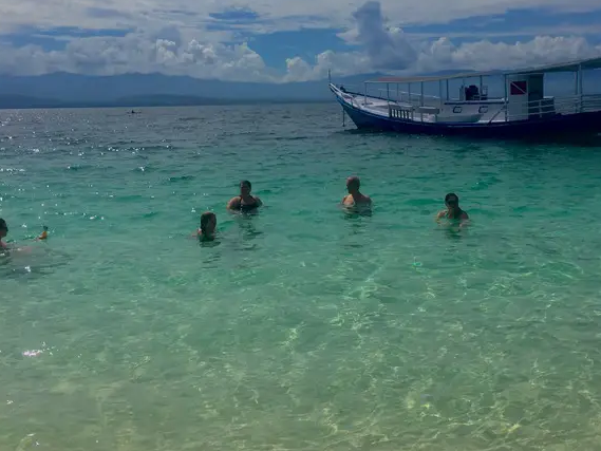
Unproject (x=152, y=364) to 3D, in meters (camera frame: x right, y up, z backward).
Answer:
(-1.57, -1.48, -6.91)

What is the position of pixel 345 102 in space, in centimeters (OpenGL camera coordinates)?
(374, 1007, -5248)

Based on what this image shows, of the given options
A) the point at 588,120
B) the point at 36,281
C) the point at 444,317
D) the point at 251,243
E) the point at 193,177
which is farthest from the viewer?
the point at 588,120

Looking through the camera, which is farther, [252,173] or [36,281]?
[252,173]

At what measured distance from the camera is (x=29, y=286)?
9.84 m

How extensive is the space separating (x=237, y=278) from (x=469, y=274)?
3554 millimetres

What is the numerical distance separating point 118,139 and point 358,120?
21796 mm

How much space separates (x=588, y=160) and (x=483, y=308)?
23.7 m

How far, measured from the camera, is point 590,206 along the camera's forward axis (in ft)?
52.5

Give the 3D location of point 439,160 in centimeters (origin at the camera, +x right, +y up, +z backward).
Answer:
(667, 314, -3057)

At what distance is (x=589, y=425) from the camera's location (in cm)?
538

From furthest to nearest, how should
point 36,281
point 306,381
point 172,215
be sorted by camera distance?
1. point 172,215
2. point 36,281
3. point 306,381

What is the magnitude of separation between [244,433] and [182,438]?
52cm

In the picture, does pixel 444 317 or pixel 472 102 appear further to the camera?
pixel 472 102

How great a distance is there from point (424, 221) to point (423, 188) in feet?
22.0

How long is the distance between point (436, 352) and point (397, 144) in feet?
117

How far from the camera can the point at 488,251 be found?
11.1 meters

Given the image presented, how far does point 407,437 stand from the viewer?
534 cm

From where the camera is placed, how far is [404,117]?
149ft

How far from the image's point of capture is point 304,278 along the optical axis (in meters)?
9.90

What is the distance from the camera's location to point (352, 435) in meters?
5.40

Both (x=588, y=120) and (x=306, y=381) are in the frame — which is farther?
(x=588, y=120)

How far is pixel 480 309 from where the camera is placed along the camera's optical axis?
817 centimetres
